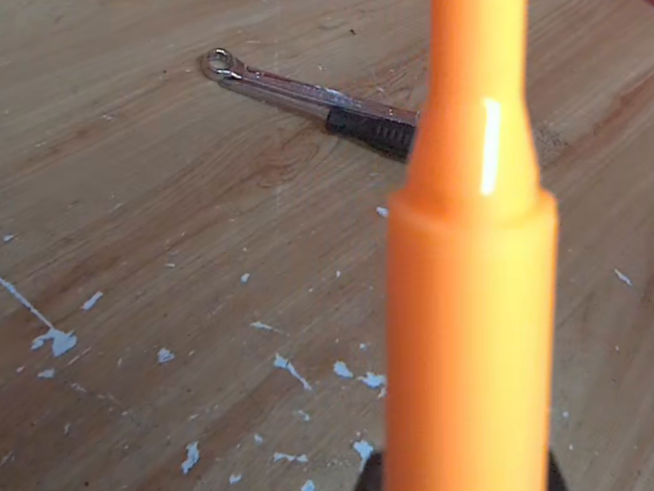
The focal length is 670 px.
How far does the spot at pixel 273,462 lie from the point of view of this shot? Measure in inches.
Answer: 12 inches
Camera distance of the spot at pixel 231,461? Measure in inches.
Answer: 12 inches
Which is at a greater distance from the camera, the spot at pixel 299,230 or the spot at pixel 216,478?
Answer: the spot at pixel 299,230
